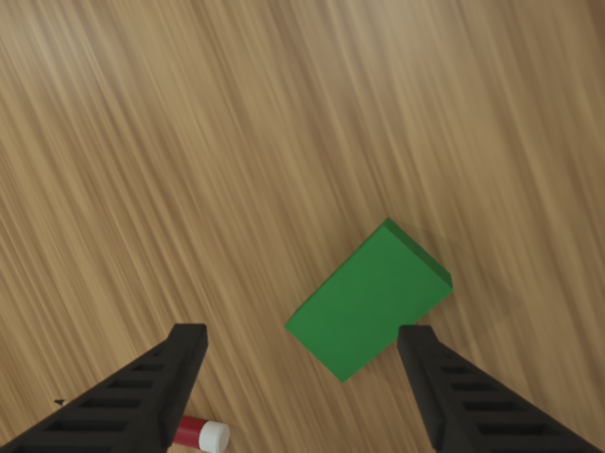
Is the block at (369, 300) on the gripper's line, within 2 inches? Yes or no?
yes
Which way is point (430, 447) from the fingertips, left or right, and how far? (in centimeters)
5.2 to the right
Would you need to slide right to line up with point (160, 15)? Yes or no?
no
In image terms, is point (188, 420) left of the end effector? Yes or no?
yes
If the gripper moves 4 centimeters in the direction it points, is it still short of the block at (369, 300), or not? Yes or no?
no
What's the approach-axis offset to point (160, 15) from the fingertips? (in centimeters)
7.9
